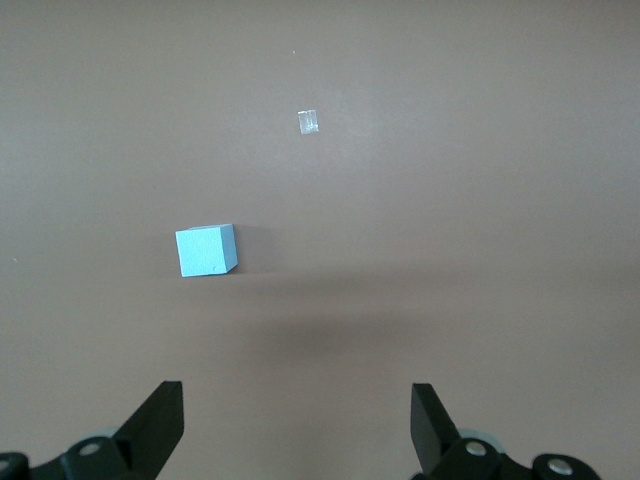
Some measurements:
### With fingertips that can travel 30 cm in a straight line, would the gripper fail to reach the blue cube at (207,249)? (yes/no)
yes

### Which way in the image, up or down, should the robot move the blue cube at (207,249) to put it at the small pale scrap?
up

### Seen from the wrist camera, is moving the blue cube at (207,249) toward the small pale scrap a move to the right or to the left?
right

